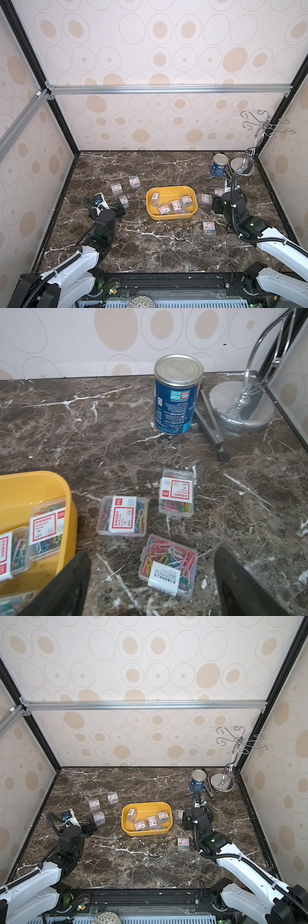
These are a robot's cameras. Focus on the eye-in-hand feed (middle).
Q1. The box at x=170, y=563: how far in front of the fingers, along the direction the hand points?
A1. 7.9 cm

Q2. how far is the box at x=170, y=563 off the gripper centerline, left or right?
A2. Right by 2.2 cm

